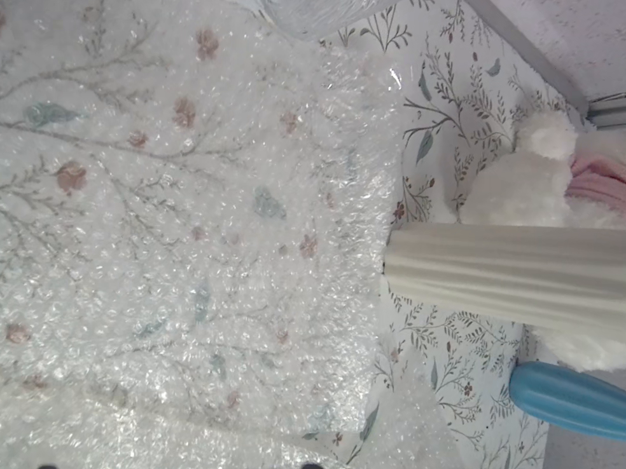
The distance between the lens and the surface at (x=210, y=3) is 9.1 inches.
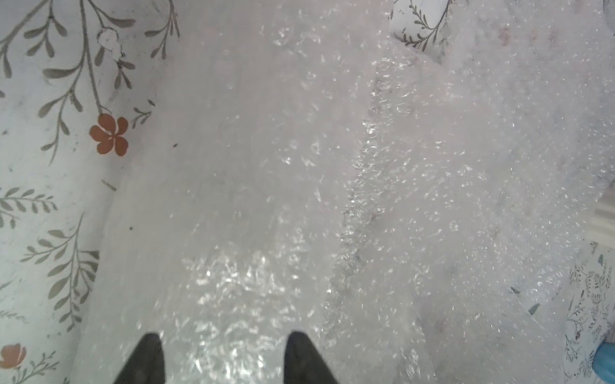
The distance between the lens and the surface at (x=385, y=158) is 10.2 inches.
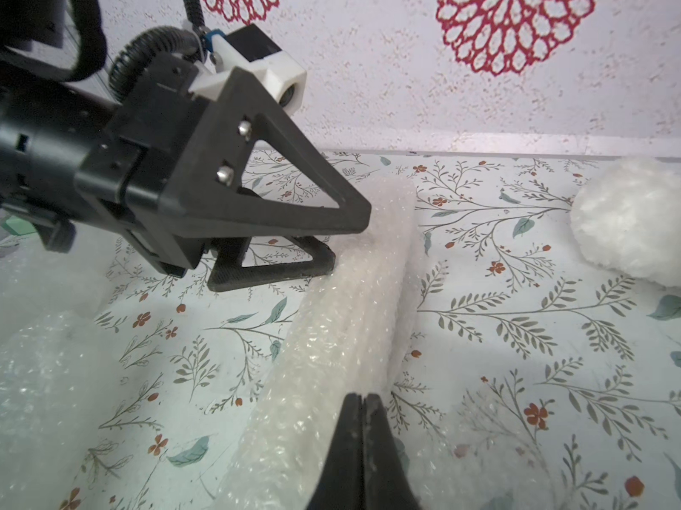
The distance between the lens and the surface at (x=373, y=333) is 6.8 inches.
